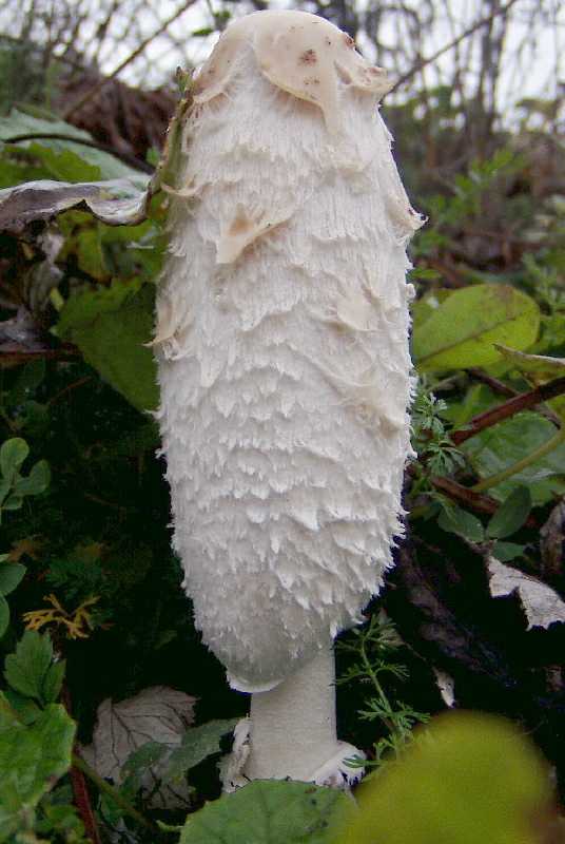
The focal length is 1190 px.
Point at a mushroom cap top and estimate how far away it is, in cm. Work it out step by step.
Location: (293, 59)
Endpoints: (213, 51), (386, 74)
Size in the image = √((386 - 213)² + (74 - 51)²) = 175 px
Actual size ≈ 3.3 cm
Depth = focal length × actual size / size in the image = 1190 × 3.3 / 175 = 22.4 cm
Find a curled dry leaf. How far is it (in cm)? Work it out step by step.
Location: (136, 733)
Endpoints: (148, 688), (151, 804)
Size in the image = √((151 - 148)² + (804 - 688)²) = 116 px
Actual size ≈ 2.6 cm
Depth = focal length × actual size / size in the image = 1190 × 2.6 / 116 = 26.7 cm
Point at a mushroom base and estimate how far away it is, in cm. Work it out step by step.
Location: (293, 732)
Endpoints: (231, 790), (334, 665)
Size in the image = √((334 - 231)² + (790 - 665)²) = 162 px
Actual size ≈ 3.5 cm
Depth = focal length × actual size / size in the image = 1190 × 3.5 / 162 = 25.7 cm
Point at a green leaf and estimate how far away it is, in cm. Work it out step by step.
Location: (116, 338)
Endpoints: (94, 291), (151, 409)
Size in the image = √((151 - 94)² + (409 - 291)²) = 131 px
Actual size ≈ 3.2 cm
Depth = focal length × actual size / size in the image = 1190 × 3.2 / 131 = 29.1 cm
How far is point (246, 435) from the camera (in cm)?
22.7
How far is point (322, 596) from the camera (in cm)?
23.1
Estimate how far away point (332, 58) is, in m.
0.228
